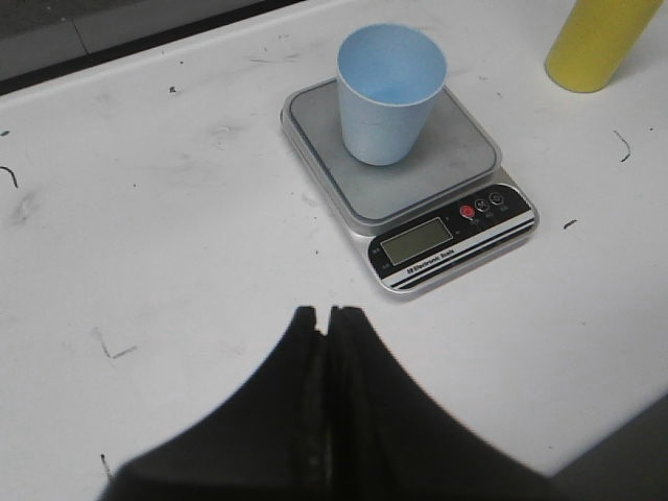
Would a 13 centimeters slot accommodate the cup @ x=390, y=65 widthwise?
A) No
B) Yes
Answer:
B
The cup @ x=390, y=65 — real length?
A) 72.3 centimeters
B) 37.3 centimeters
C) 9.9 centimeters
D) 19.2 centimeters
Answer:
C
